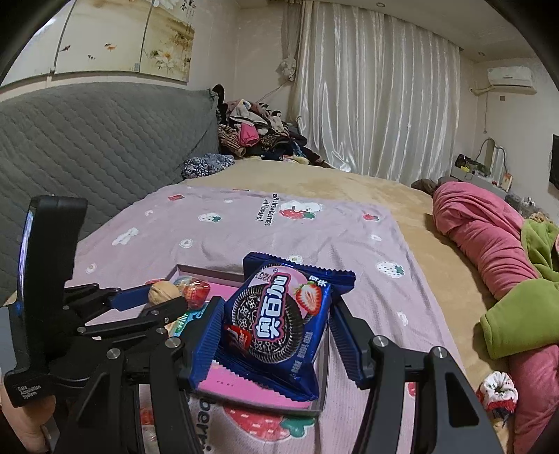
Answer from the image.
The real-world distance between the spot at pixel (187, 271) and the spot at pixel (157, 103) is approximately 101.8 cm.
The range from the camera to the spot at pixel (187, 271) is 41.6 cm.
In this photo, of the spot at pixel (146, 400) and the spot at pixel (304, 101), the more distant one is the spot at pixel (304, 101).
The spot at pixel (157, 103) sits 82.6 cm from the camera.
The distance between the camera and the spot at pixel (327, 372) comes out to 24.2 cm.
